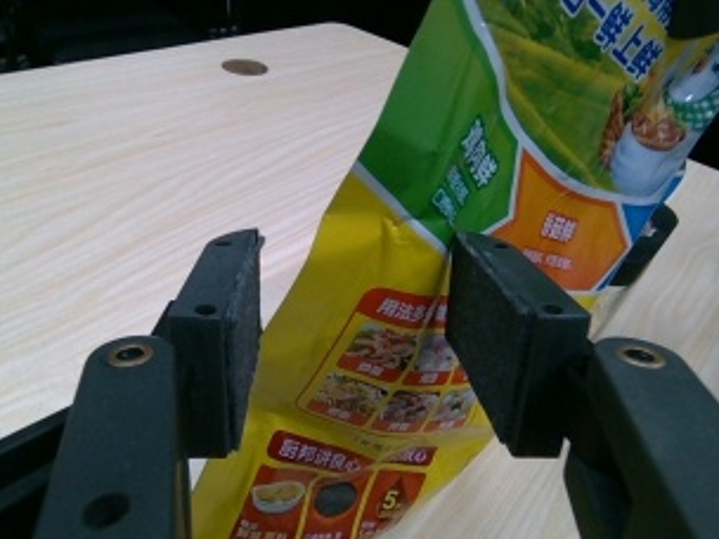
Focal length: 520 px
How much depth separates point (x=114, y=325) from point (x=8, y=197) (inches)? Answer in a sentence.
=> I'd say 2.3 inches.
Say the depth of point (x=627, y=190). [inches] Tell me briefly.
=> Approximately 5.7 inches.
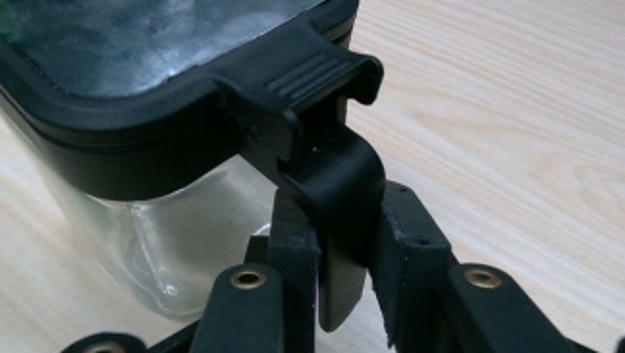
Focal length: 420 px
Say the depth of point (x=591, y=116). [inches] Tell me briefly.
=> Approximately 8.5 inches.
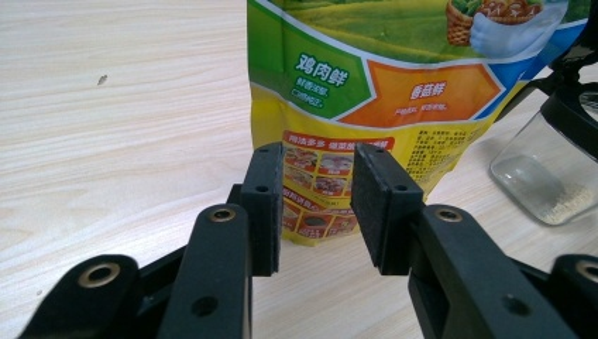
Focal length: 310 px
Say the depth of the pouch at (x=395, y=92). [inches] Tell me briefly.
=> Approximately 4.7 inches.
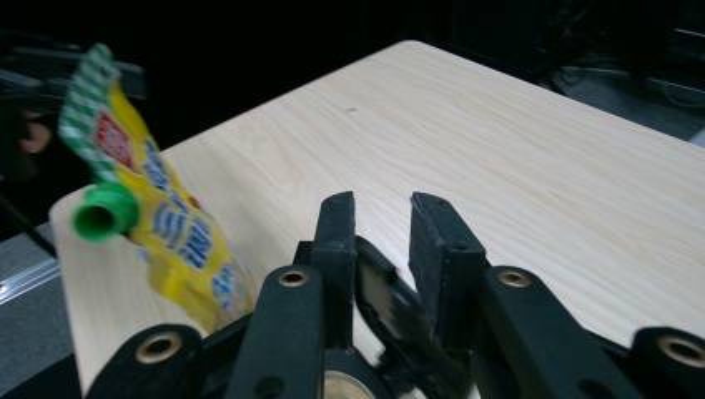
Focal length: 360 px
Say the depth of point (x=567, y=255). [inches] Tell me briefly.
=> Approximately 12.3 inches.
